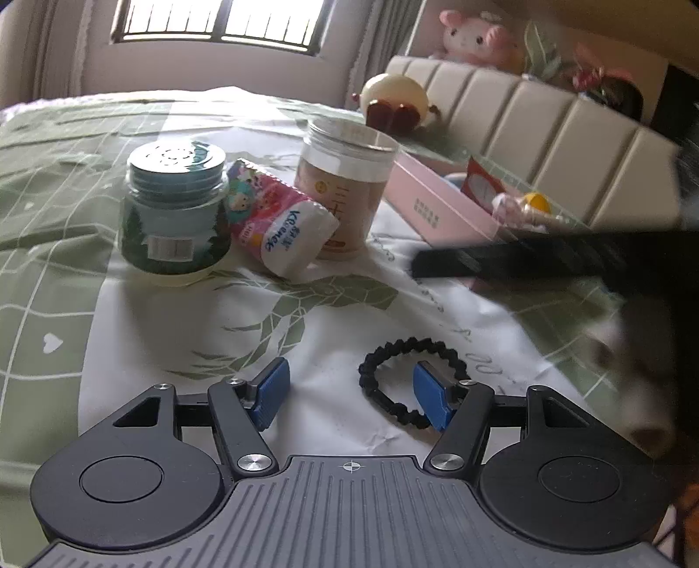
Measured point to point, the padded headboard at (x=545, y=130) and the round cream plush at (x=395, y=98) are 0.459 m apart.
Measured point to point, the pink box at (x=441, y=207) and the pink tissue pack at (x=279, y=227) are 0.179 m apart.
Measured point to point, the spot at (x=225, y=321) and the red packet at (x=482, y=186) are 0.303 m apart.
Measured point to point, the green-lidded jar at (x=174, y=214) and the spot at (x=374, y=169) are 0.142 m apart.
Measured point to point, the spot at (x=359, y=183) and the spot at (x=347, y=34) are 2.183 m apart.
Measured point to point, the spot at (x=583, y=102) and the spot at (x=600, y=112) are 0.059 m apart.
